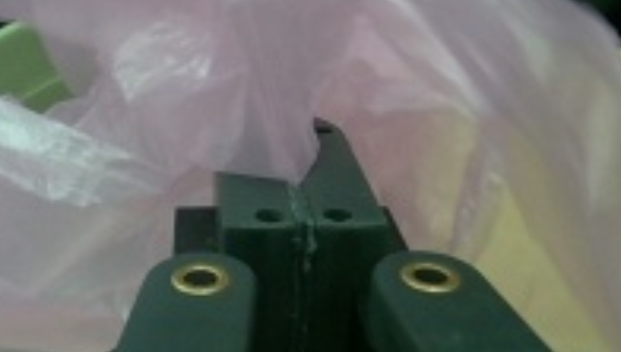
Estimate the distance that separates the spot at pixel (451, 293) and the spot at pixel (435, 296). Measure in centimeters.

about 0.2 centimeters

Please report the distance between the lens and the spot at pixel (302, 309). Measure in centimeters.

about 9.3 centimeters

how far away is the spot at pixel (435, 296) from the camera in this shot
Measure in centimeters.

about 7.7 centimeters

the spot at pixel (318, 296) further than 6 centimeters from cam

yes

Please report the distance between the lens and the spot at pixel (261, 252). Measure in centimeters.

about 9.0 centimeters

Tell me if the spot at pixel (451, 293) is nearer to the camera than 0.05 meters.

no

